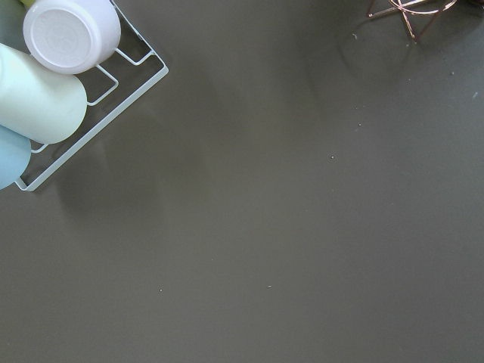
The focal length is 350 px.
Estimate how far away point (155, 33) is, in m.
0.434
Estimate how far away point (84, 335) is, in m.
0.409
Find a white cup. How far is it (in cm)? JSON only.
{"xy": [42, 101], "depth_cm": 29.8}
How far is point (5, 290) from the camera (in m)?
0.422
